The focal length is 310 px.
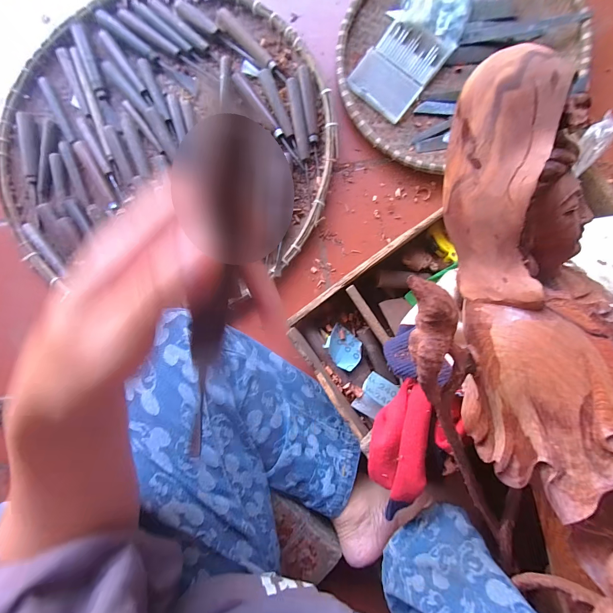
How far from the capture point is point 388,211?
0.470 m

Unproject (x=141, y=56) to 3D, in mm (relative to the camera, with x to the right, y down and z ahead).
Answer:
(-255, -387, 475)

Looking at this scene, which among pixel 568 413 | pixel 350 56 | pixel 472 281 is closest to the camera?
pixel 568 413

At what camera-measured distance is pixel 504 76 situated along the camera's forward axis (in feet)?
0.525

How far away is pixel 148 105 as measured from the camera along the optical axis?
0.476 meters

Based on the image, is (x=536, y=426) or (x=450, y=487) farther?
(x=450, y=487)

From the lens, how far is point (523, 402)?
0.190 m

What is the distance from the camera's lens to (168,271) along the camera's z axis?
0.382 feet

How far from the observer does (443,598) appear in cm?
29.0

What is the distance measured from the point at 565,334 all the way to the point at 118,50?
67.4cm

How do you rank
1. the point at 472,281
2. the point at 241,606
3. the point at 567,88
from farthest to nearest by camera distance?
the point at 241,606, the point at 472,281, the point at 567,88

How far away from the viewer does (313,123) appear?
1.496 feet

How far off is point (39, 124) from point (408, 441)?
70.3cm

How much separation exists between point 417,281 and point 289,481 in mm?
335

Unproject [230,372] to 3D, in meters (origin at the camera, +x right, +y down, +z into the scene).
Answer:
(-0.087, 0.076, 0.351)

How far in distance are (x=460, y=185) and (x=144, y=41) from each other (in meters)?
0.555

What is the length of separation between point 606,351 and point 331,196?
0.382 metres

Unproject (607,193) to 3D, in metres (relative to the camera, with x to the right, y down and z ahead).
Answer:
(0.330, -0.124, 0.336)

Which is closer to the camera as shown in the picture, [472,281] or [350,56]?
[472,281]

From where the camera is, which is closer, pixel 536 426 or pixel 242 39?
pixel 536 426

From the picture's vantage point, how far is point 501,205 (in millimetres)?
175

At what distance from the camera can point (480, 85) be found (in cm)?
16.8

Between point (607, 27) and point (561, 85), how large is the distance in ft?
1.646
